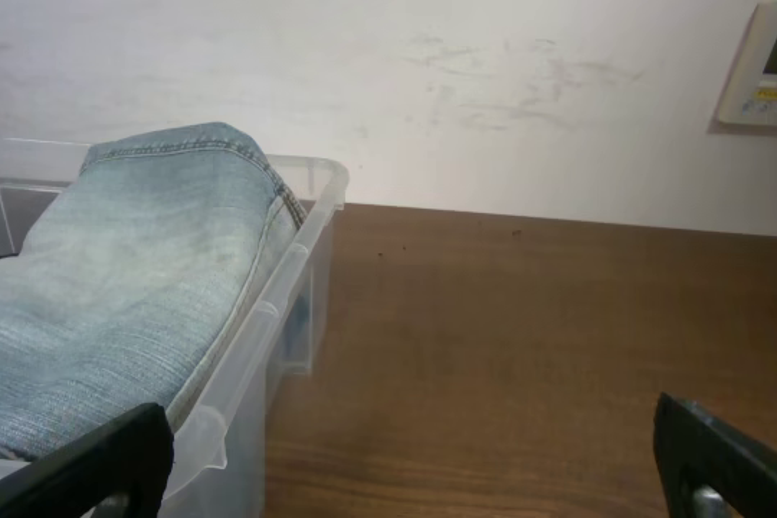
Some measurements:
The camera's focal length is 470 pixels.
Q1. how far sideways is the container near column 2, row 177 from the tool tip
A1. left: 318 millimeters

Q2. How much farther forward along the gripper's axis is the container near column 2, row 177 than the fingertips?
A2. 292 millimeters

